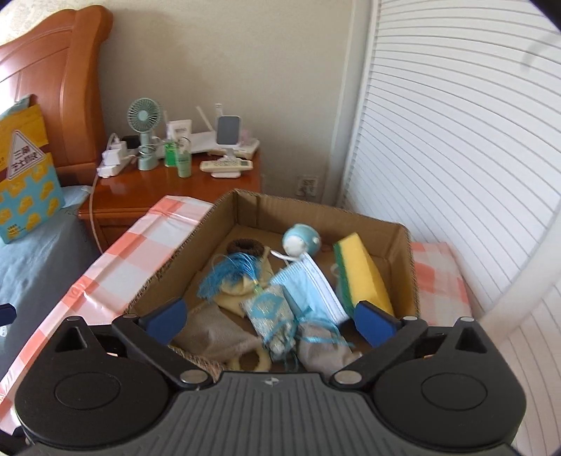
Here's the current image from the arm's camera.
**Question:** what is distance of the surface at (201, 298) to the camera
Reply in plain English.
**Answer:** Approximately 11.2 inches.

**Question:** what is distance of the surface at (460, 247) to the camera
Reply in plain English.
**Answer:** Approximately 15.0 inches.

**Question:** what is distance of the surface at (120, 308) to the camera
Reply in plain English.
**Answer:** Approximately 11.2 inches.

